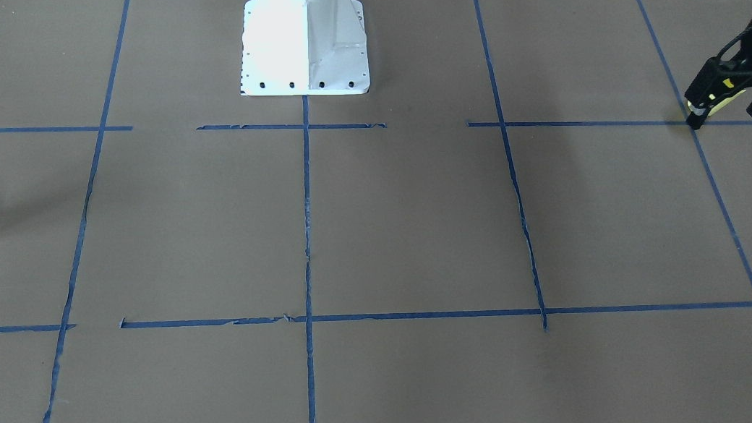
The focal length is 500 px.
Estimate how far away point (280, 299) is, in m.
0.85
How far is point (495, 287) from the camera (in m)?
0.87
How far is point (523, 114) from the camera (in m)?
1.03
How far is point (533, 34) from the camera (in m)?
1.13
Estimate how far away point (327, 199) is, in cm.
92.8
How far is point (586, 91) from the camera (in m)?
1.07
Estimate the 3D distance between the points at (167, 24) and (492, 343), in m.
0.94
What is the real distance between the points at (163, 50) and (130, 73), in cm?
9.0
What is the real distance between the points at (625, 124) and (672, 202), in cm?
18.8
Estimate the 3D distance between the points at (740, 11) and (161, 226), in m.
1.42
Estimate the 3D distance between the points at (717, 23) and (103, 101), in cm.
139.7
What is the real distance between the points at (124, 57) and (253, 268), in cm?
56.4
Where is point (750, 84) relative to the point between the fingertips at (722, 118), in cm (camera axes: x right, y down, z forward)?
-1.1, -2.7, -6.2
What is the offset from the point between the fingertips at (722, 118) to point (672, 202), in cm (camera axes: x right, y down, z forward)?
9.8, 8.9, 25.6
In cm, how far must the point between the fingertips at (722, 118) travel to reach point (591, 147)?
30.4
